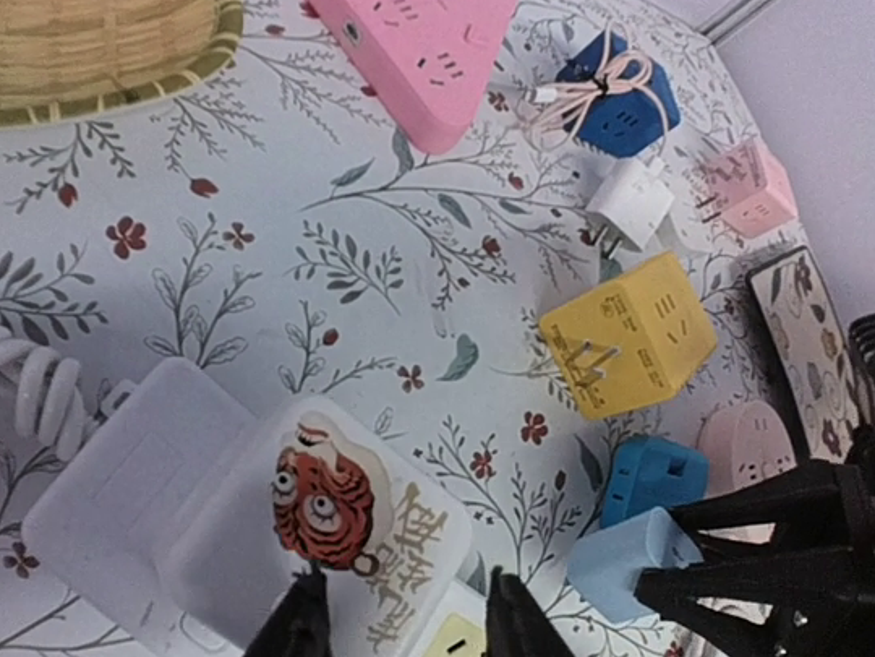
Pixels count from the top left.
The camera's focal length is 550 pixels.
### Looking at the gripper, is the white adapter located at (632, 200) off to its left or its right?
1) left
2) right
2

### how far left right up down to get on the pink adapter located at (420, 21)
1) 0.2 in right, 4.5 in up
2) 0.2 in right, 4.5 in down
1

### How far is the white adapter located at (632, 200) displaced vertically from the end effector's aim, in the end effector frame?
0.8 in up.

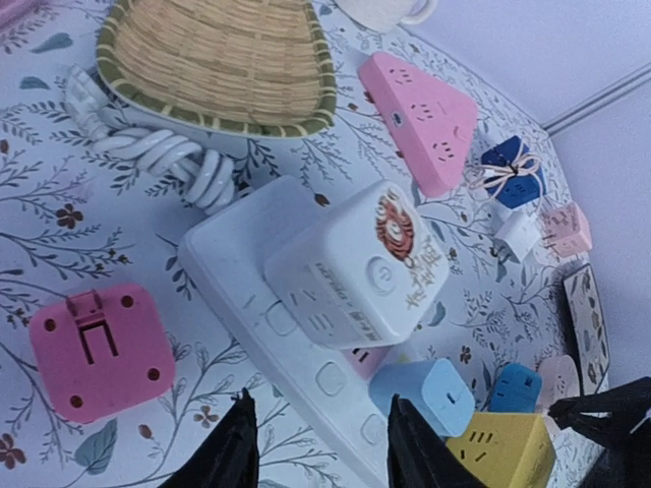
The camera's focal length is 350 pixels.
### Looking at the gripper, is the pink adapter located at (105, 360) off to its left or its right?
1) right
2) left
2

